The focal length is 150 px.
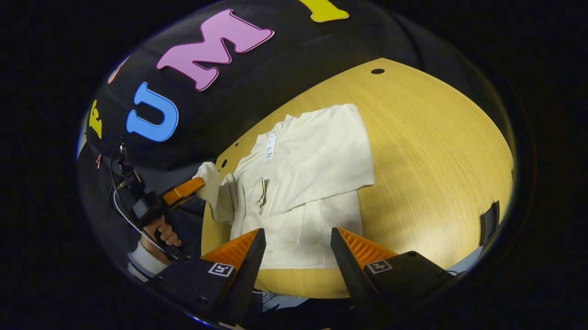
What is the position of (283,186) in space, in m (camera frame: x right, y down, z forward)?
(-0.028, 0.050, 0.349)

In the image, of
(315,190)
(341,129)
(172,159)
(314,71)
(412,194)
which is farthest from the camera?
(172,159)

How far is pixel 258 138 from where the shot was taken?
57.2 centimetres

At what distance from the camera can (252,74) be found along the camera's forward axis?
0.42 meters

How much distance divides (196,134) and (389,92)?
0.80 metres

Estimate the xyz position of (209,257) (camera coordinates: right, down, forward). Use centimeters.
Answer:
(-6.6, 7.8, 7.9)

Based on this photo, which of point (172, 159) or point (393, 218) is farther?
point (172, 159)

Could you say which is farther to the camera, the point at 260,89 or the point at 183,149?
the point at 183,149

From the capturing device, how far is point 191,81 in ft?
1.11

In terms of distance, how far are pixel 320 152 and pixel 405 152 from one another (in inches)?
7.02

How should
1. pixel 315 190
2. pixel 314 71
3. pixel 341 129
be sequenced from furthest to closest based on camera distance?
pixel 314 71, pixel 341 129, pixel 315 190

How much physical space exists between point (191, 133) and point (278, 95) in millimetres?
458

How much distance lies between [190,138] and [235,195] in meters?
0.43

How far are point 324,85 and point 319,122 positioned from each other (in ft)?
0.92

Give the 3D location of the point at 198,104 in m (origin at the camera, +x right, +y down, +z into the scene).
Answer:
(-0.389, -0.293, 0.450)

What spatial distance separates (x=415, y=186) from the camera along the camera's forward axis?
6.89 inches

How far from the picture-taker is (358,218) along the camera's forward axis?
0.20 meters

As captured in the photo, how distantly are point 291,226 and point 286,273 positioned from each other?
0.12 m

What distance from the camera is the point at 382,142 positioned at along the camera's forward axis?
9.88 inches

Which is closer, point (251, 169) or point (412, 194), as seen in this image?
point (412, 194)

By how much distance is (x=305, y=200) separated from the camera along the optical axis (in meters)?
0.27

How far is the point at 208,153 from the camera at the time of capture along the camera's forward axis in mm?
739

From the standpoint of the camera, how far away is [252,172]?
49.3 cm
